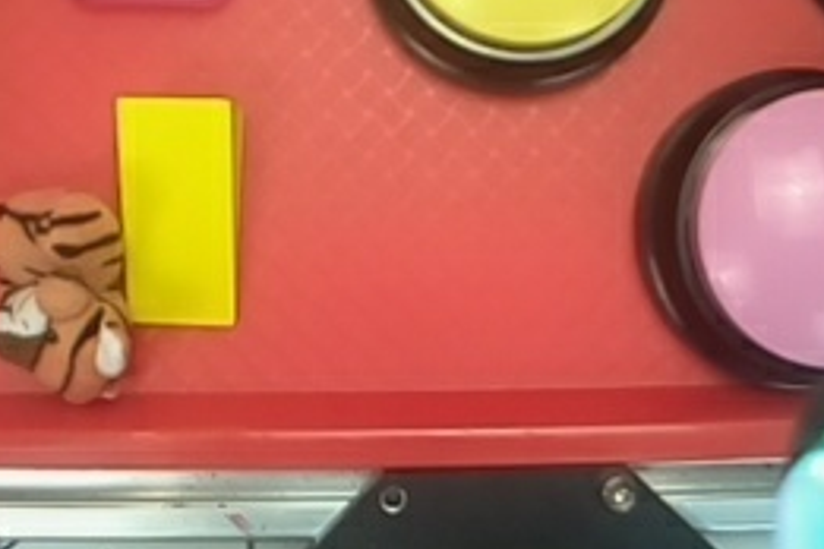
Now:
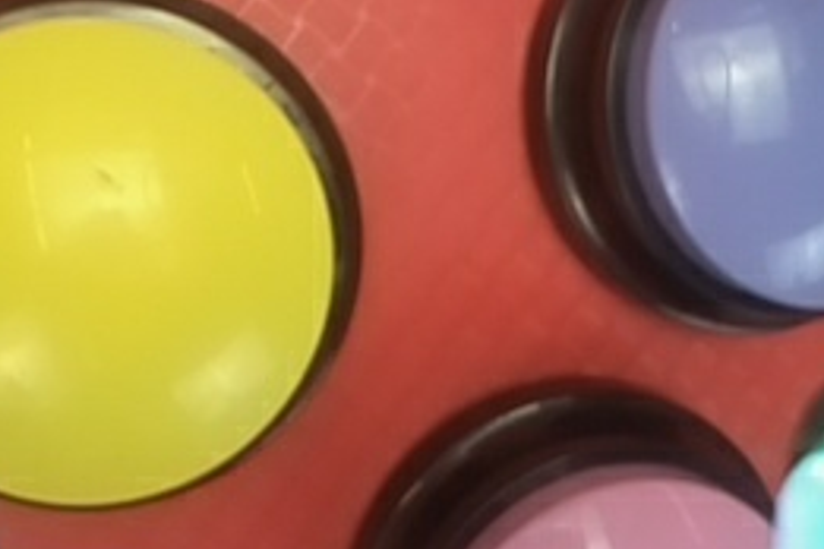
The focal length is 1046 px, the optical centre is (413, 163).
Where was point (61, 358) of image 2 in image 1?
out of view
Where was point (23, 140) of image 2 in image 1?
out of view
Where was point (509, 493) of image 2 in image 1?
[762, 104]
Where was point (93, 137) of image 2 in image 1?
out of view
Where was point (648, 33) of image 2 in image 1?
out of view
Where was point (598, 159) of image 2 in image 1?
out of view
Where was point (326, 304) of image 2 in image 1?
out of view
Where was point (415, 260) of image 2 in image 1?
out of view
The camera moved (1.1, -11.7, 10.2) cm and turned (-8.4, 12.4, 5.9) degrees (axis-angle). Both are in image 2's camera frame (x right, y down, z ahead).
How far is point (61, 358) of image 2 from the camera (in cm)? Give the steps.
Same point in image 1: out of view, so can't triangulate
Depth by eye ≈ 14.5 cm
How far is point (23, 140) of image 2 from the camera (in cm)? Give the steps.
Same point in image 1: out of view, so can't triangulate
Depth by eye ≈ 14.2 cm
